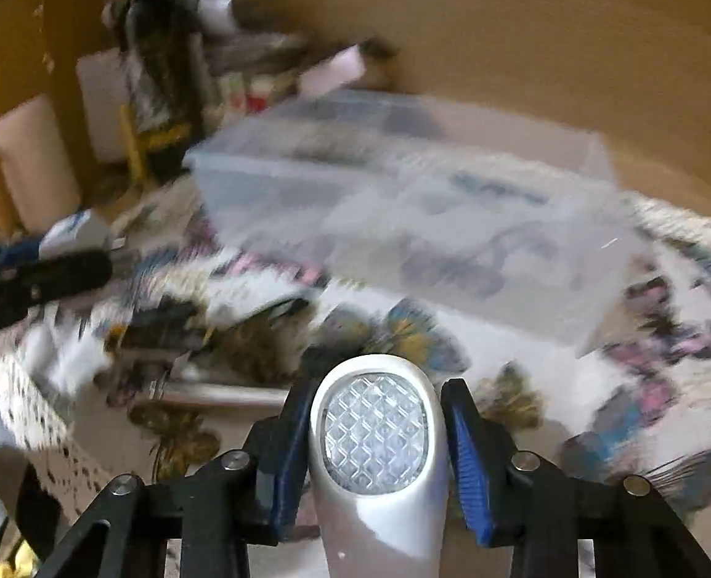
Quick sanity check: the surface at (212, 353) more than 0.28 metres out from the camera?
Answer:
no
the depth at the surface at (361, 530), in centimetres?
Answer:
In this image, the depth of the surface at (361, 530) is roughly 8.8 centimetres.
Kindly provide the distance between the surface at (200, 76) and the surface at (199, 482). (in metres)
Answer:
The Euclidean distance from the surface at (200, 76) to the surface at (199, 482) measures 0.394 metres.
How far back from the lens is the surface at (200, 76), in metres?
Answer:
From the lens, the surface at (200, 76) is about 0.331 metres away.
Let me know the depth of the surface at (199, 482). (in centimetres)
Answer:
The surface at (199, 482) is at a depth of 6.9 centimetres.
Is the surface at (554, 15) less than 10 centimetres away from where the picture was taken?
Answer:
no
